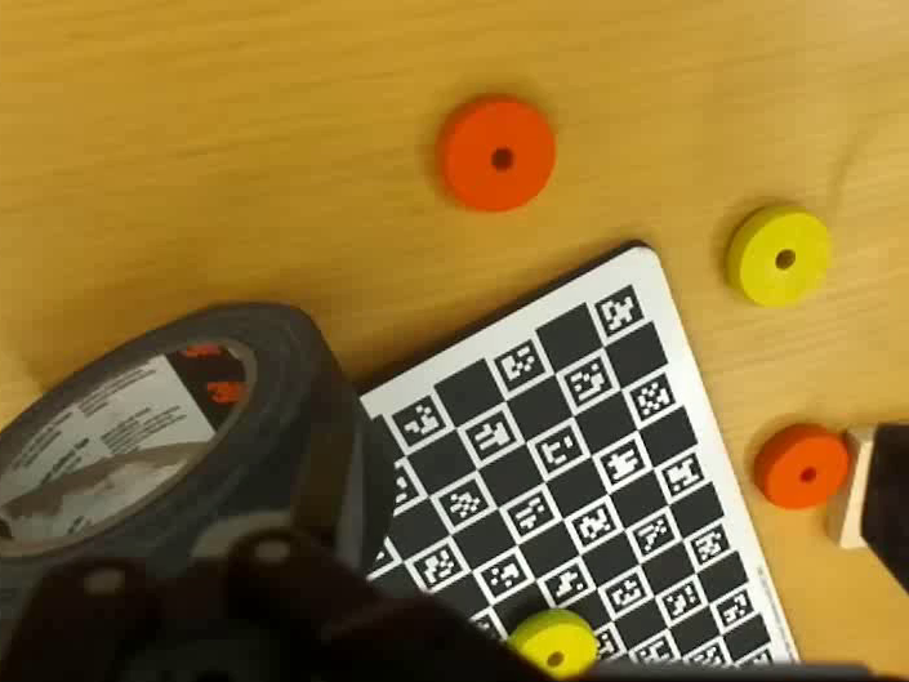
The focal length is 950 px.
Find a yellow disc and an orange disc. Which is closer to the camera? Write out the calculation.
Yellow disc: at (780, 240), depth ~ 32.9 cm
Orange disc: at (500, 137), depth ~ 29.4 cm
Compare the depths: 29.4 < 32.9
Answer: orange disc
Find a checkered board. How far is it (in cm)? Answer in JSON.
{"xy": [569, 504], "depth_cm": 35.7}
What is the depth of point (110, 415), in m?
0.262
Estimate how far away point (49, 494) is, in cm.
24.1
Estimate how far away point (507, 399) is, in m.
0.331
